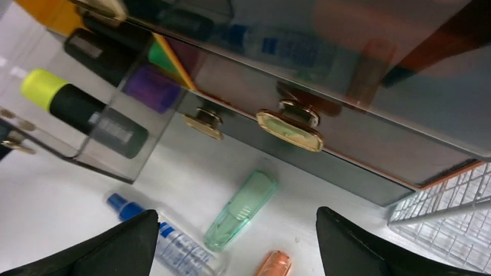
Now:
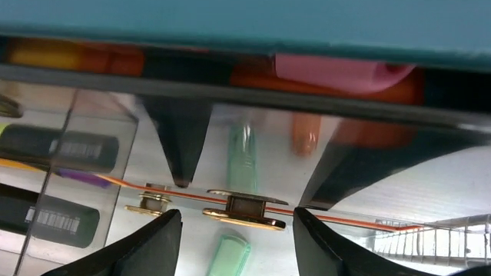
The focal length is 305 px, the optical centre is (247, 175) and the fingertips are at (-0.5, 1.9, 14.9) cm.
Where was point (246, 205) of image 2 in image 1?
[296, 118]
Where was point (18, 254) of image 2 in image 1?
[76, 150]
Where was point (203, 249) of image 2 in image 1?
[235, 176]
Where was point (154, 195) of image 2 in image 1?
[209, 111]
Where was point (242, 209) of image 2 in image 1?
[292, 118]
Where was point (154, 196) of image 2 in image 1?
[209, 112]
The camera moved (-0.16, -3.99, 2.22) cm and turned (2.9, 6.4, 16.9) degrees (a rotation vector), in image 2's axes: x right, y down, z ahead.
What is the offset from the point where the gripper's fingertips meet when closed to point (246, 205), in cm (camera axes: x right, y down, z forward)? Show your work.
Same point in image 1: (296, 118)
Lens distortion: small
Without the rotation = (296, 118) rotated by (-2.9, -6.4, -16.9) degrees = (246, 127)
Shift in y = 127 − 205 = -78 px
Pixels from centre = 127 − 175 = -48 px
Depth = (focal length × move down − pixels from centre × move ahead) / shift = (305 × (-3.99) − (-48) × 2.22) / (-78) = (-1216.95 − (-106.56)) / (-78) = -1110.39 / (-78) = 14.2 cm
Right of the camera = (x − centre x) × depth / focal length = (246 − 247) × 14.2 / 305 = 0.0 cm
Down from the camera = (y − centre y) × depth / focal length = (205 − 175) × 14.2 / 305 = 1.4 cm
Offset = (right, down, depth) − fingertips = (0.0, 1.4, 14.2) − (-0.5, 1.9, 14.9) = (0.5, -0.5, -0.7) cm
Between the fingers? yes
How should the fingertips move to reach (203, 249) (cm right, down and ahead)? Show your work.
Same point in image 1: (235, 176)
Lens distortion: small
Without the rotation = (235, 176) rotated by (-2.9, -6.4, -16.9) degrees = (204, 200)
Shift in y = 200 − 249 = -49 px
Pixels from centre = 200 − 175 = 25 px
Depth = (focal length × move down − pixels from centre × move ahead) / shift = (305 × (-3.99) − 25 × 2.22) / (-49) = (-1216.95 − 55.5) / (-49) = -1272.45 / (-49) = 26.0 cm
Right of the camera = (x − centre x) × depth / focal length = (203 − 247) × 26.0 / 305 = -3.8 cm
Down from the camera = (y − centre y) × depth / focal length = (249 − 175) × 26.0 / 305 = 6.3 cm
Offset = (right, down, depth) − fingertips = (-3.8, 6.3, 26.0) − (-0.5, 1.9, 14.9) = (-3.3, 4.4, 11.1) cm
Between the fingers? no
